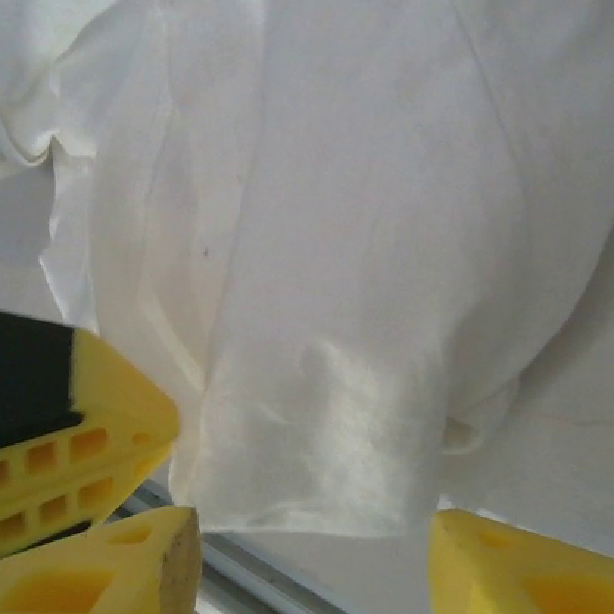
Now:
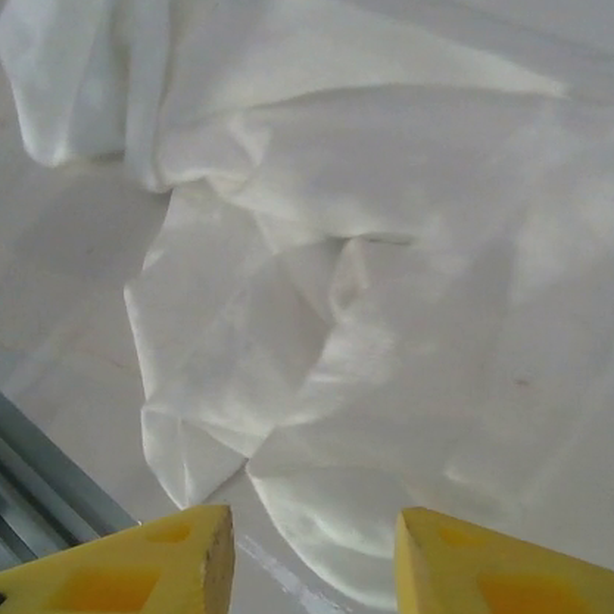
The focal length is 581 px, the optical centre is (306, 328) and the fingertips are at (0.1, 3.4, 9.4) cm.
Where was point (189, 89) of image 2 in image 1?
[6, 67]
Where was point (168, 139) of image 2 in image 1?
[15, 117]
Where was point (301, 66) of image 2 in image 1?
[63, 9]
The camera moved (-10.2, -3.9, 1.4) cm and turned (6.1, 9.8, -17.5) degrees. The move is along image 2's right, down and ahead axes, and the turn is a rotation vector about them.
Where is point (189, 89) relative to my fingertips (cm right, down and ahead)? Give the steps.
In image 1: (6, 67)
Lens distortion: small
Without the rotation = (6, 67) rotated by (-6.1, -9.8, 17.5) degrees = (-20, 21)
Shift in x = -20 - 189 = -209 px
Pixels from centre = -20 - 306 = -326 px
Depth = (focal length × move right - pixels from centre × move ahead) / shift = (581 × (-10.2) - (-326) × 1.4) / (-209) = (-5926.2 - (-456.4)) / (-209) = -5469.8 / (-209) = 26.2 cm
Right of the camera = (x - centre x) × depth / focal length = (189 - 306) × 26.2 / 581 = -5.3 cm
Down from the camera = (y - centre y) × depth / focal length = (89 - 328) × 26.2 / 581 = -10.8 cm
Offset = (right, down, depth) - fingertips = (-5.3, -10.8, 26.2) - (0.1, 3.4, 9.4) = (-5.4, -14.2, 16.8) cm
Would closing now pinch that exact spot? no
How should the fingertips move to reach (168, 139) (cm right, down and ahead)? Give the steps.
In image 1: (15, 117)
Lens distortion: small
Without the rotation = (15, 117) rotated by (-6.1, -9.8, 17.5) degrees = (-29, 71)
Shift in x = -29 - 168 = -197 px
Pixels from centre = -29 - 306 = -335 px
Depth = (focal length × move right - pixels from centre × move ahead) / shift = (581 × (-10.2) - (-335) × 1.4) / (-197) = (-5926.2 - (-469)) / (-197) = -5457.2 / (-197) = 27.7 cm
Right of the camera = (x - centre x) × depth / focal length = (168 - 306) × 27.7 / 581 = -6.6 cm
Down from the camera = (y - centre y) × depth / focal length = (139 - 328) × 27.7 / 581 = -9.0 cm
Offset = (right, down, depth) - fingertips = (-6.6, -9.0, 27.7) - (0.1, 3.4, 9.4) = (-6.7, -12.4, 18.3) cm
Would closing now pinch that exact spot? no
